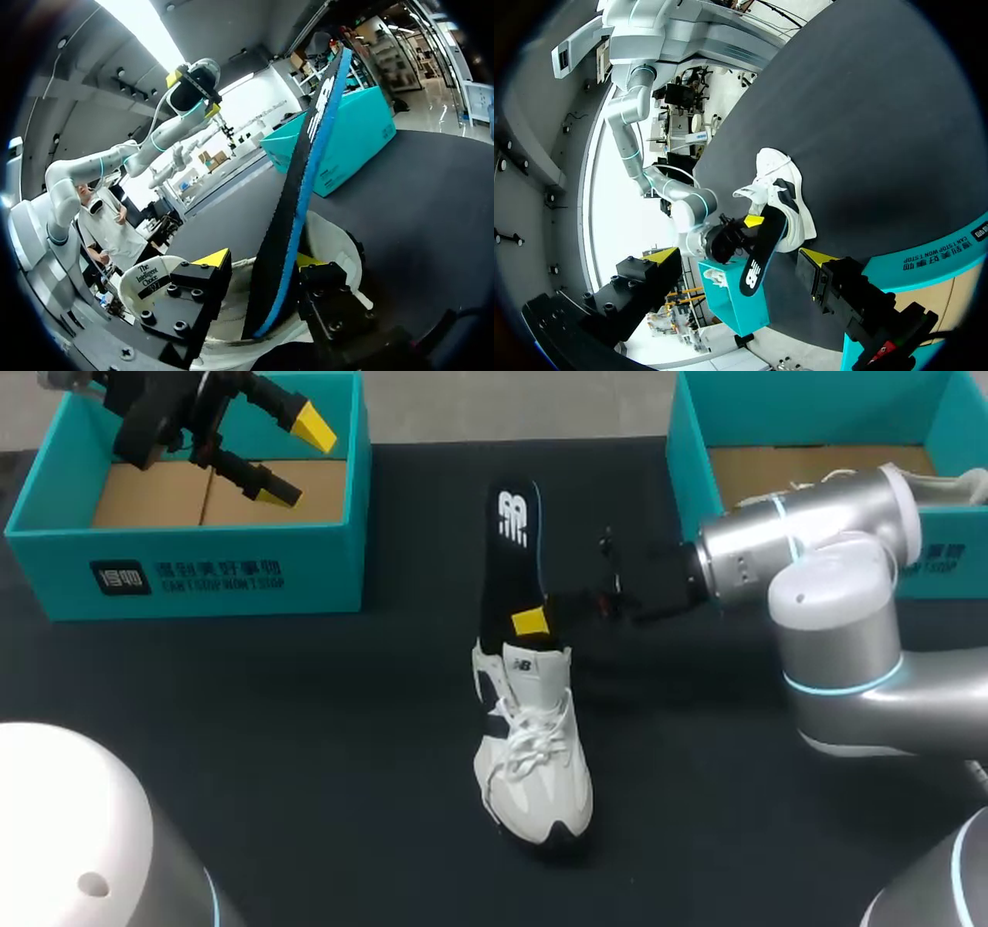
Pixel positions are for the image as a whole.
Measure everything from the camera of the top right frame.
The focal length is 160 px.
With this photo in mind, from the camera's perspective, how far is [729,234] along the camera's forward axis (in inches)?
15.59

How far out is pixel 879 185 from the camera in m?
0.226

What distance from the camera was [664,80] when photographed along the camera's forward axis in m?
0.623

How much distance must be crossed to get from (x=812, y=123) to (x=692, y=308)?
3.083m

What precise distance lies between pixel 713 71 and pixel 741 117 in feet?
10.685

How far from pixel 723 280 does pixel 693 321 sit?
8.866 ft

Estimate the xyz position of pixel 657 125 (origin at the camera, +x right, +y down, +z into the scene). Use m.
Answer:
(-1.996, -1.549, 3.387)

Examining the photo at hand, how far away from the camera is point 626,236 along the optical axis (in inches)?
98.84

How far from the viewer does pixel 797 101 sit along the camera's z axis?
0.384 m

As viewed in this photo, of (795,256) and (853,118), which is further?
(795,256)

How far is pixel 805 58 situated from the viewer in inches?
13.04

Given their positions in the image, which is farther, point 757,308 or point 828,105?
point 757,308

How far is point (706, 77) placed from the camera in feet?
10.967

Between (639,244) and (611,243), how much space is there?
24.78 inches

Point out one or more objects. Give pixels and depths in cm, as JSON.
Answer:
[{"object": "shoe", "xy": [783, 197], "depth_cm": 37.1}]

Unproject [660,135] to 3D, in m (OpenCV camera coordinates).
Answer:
(-1.867, -1.287, 3.378)

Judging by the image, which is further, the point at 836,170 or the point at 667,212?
the point at 667,212

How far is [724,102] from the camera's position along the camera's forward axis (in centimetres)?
248.1
